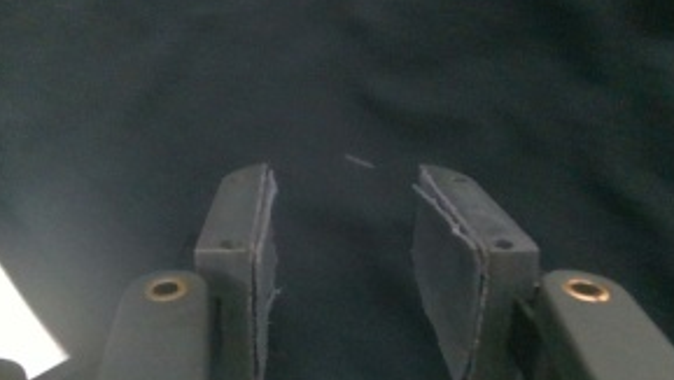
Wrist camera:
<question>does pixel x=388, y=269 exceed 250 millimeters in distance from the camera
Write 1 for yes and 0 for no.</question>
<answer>0</answer>
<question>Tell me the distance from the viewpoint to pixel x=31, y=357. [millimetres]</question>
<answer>~121 millimeters</answer>
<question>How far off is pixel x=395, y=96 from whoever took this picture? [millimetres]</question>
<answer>~170 millimeters</answer>
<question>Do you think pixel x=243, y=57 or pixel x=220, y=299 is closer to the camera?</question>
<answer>Pixel x=220, y=299</answer>
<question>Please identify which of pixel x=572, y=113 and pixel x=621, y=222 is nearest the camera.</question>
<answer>Pixel x=621, y=222</answer>
